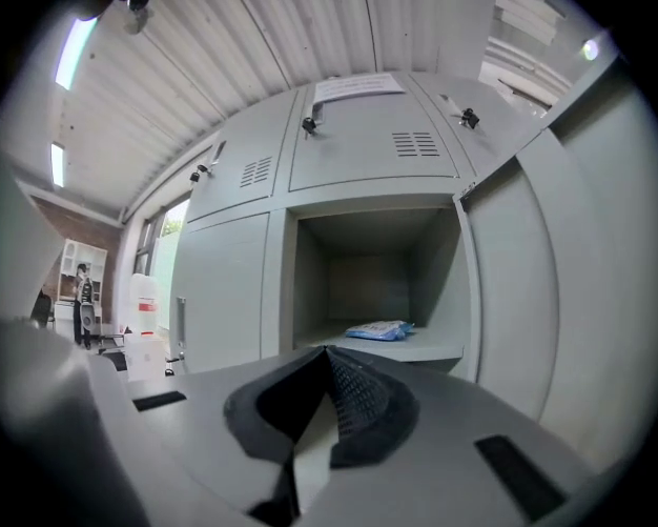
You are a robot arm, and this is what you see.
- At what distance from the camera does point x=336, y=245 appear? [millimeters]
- Point x=336, y=245 sits about 488 mm away.
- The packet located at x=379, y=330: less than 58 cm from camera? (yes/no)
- yes
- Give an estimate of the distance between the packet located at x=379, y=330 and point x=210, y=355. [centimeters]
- Looks like 30.1 cm.
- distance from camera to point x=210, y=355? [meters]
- It's roughly 0.217 m from the lens.
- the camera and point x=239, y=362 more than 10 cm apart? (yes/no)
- yes
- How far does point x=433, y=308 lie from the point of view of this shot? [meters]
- I'd estimate 0.315 m.
